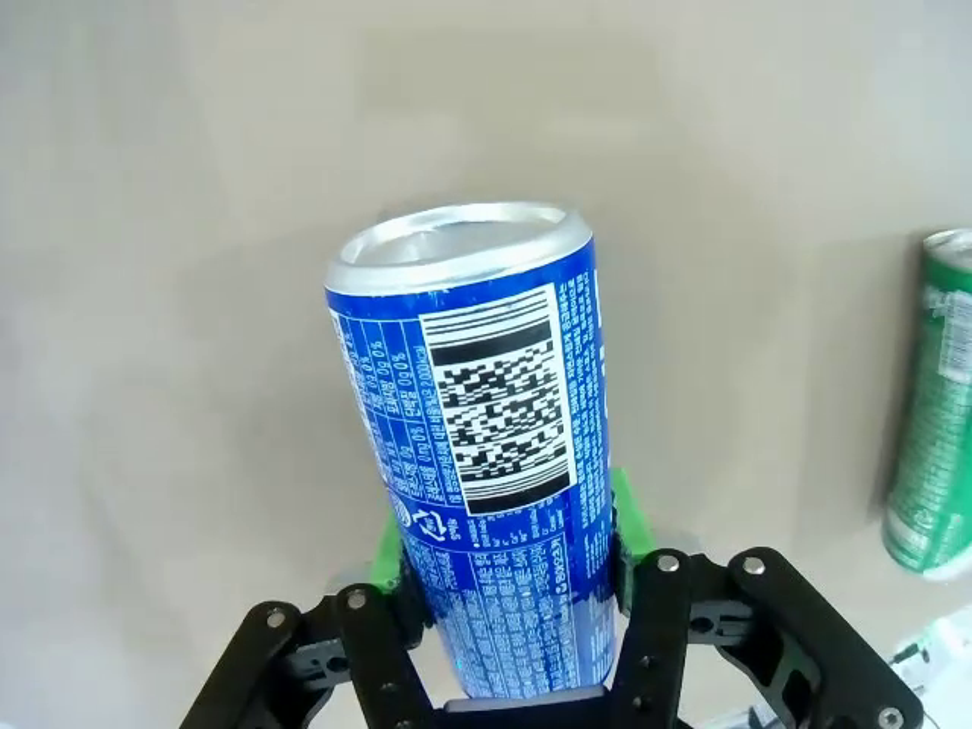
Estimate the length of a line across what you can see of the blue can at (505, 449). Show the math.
Actual size ~ 4.8 cm
Edges: (379, 463), (609, 439)
Size in pixels = sqrt((609 - 379)**2 + (463 - 439)**2) = 231 px
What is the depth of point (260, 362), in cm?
16.6
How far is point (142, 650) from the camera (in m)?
0.231
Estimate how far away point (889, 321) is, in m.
0.167
